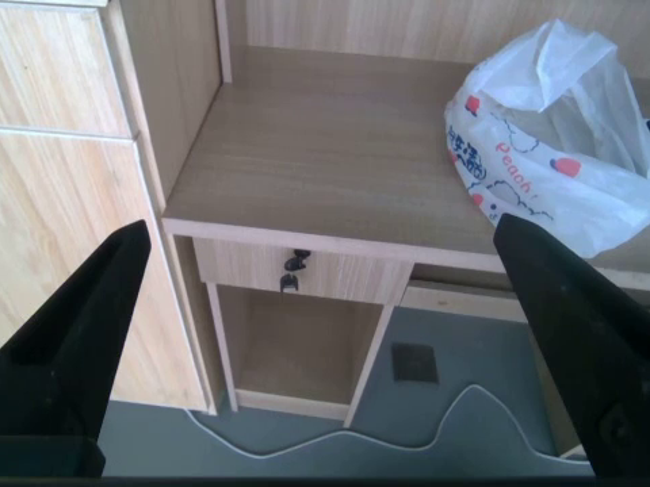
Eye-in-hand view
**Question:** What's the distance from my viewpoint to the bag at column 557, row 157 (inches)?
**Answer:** 18.4 in or so.

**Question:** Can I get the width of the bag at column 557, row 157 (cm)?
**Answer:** About 23.2 cm across.

